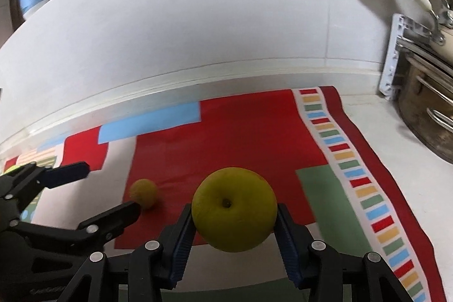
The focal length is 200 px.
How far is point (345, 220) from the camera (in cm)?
14.4
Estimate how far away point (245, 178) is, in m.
0.10
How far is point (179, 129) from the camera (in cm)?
23.8
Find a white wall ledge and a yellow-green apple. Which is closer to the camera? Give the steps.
White wall ledge: at (168, 82), depth ≈ 25.3 cm
Yellow-green apple: at (234, 209), depth ≈ 9.1 cm
Comparison: 9.1 < 25.3
Closer: yellow-green apple
